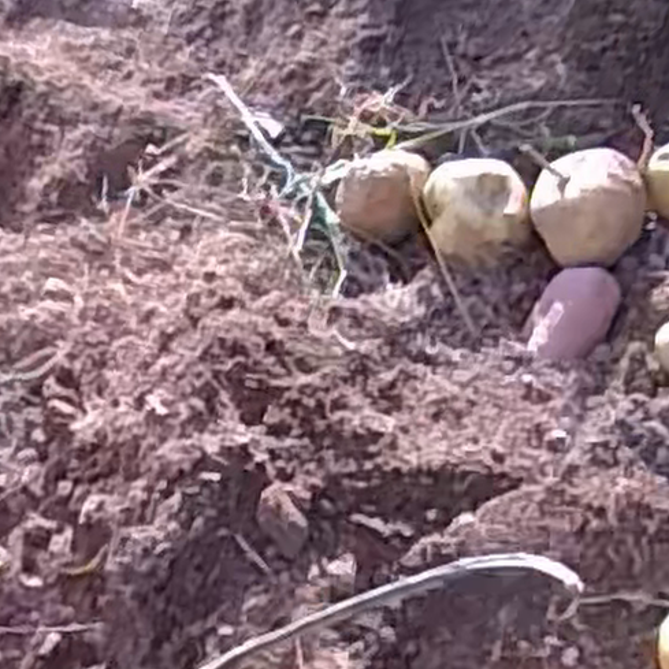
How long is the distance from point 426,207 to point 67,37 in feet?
1.563

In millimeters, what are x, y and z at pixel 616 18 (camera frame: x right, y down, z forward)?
(172, -192, 644)

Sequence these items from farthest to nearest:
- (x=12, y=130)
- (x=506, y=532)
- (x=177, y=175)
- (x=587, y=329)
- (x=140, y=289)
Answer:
1. (x=12, y=130)
2. (x=177, y=175)
3. (x=140, y=289)
4. (x=587, y=329)
5. (x=506, y=532)

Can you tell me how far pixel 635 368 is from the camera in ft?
1.737

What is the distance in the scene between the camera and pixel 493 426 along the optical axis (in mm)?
531

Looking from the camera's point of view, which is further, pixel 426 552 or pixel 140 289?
pixel 140 289

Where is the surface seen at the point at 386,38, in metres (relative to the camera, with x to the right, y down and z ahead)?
(0.035, -0.200, 0.720)

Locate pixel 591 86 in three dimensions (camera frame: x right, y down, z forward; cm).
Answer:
(15.5, -14.9, 64.0)

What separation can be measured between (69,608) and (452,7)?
456 millimetres

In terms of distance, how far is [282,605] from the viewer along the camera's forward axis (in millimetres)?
485

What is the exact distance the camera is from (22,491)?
557 millimetres

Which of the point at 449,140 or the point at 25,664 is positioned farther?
the point at 449,140

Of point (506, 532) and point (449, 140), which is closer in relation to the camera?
point (506, 532)

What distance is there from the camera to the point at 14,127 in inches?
31.72

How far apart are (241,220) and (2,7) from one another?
1.676 feet

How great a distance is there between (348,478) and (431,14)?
0.365 meters

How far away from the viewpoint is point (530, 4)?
0.726 metres

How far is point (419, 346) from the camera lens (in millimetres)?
571

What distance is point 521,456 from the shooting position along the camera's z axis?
515mm

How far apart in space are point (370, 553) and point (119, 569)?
11.5 cm

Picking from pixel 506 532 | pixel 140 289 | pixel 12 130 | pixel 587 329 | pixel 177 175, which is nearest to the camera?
pixel 506 532

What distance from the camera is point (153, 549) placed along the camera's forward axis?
497 millimetres

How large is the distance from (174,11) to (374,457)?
0.519m
